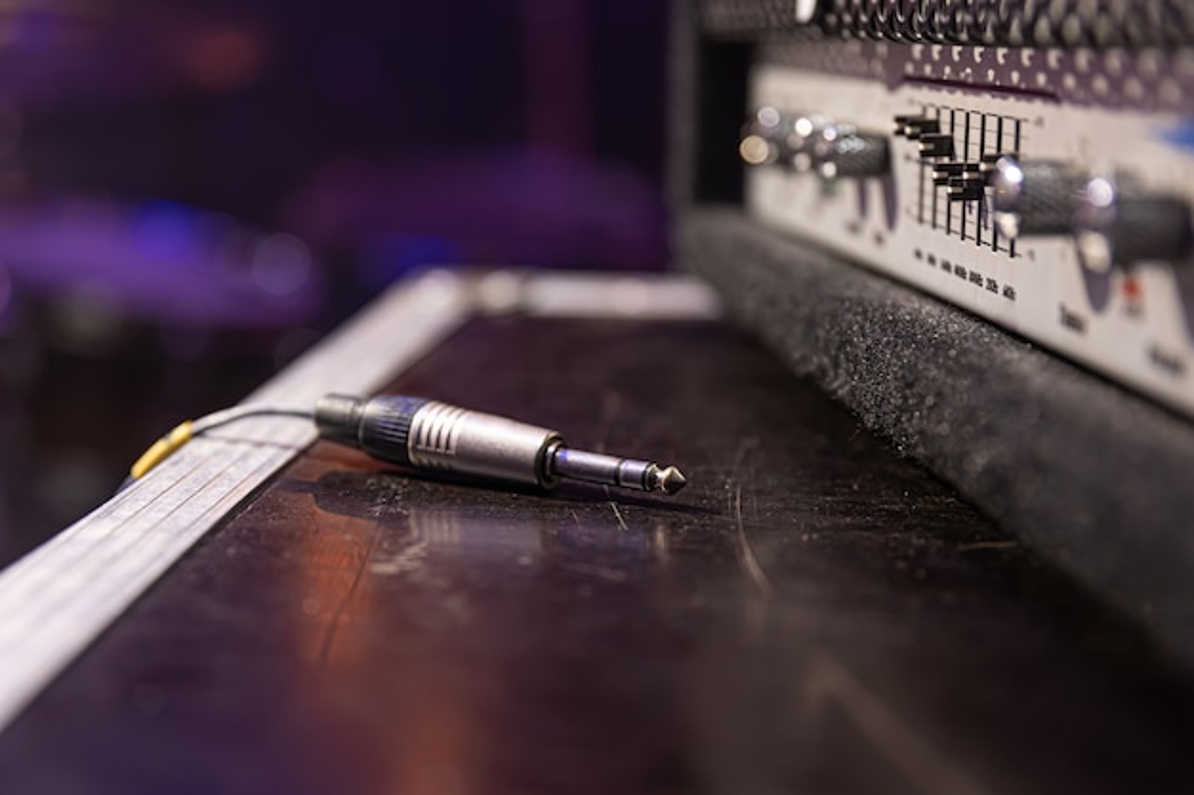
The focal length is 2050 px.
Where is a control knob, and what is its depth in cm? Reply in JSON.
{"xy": [1130, 225], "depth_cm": 36.1}
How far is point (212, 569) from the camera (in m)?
0.412
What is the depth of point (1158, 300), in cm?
37.5
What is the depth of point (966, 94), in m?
0.452
